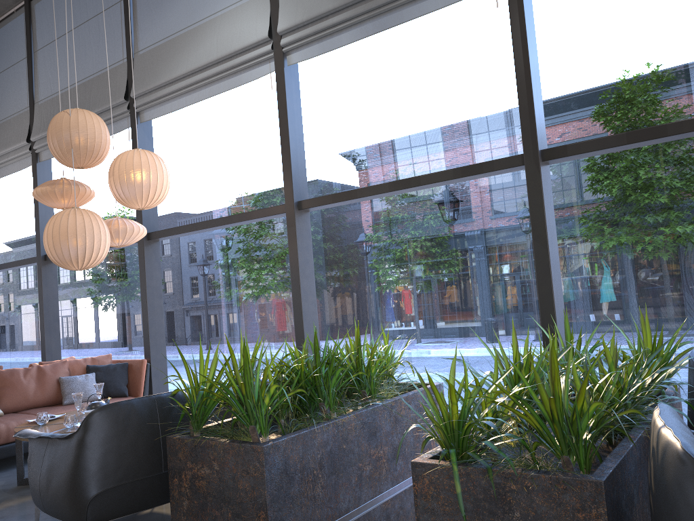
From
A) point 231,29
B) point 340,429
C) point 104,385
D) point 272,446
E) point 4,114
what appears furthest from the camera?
point 4,114

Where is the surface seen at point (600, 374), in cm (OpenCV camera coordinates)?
(115, 52, 274)

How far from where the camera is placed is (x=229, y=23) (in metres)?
5.51

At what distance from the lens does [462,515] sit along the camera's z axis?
2.04m

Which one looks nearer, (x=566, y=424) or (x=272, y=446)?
(x=566, y=424)

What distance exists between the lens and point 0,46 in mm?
8129

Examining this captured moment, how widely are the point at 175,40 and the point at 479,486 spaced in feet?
17.4

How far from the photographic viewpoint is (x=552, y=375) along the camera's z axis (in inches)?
83.0

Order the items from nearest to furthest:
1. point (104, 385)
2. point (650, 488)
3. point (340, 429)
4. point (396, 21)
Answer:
point (650, 488) → point (340, 429) → point (396, 21) → point (104, 385)

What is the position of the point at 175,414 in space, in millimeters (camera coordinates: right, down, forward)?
(-956, 854, 3345)

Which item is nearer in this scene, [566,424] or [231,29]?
[566,424]

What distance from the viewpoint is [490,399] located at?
2.42 meters

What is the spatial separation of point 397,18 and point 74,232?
9.39ft

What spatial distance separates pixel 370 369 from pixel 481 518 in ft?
5.31

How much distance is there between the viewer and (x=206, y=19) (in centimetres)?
571

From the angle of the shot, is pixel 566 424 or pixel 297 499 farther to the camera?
pixel 297 499

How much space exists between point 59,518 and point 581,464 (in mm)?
2593

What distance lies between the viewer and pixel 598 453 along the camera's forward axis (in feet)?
7.44

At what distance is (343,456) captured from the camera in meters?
3.23

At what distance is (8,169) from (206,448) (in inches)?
262

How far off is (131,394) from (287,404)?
11.7 feet

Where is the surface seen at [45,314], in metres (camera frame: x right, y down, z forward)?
(-3.72, 0.66, 7.40)

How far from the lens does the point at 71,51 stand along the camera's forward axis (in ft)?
23.3
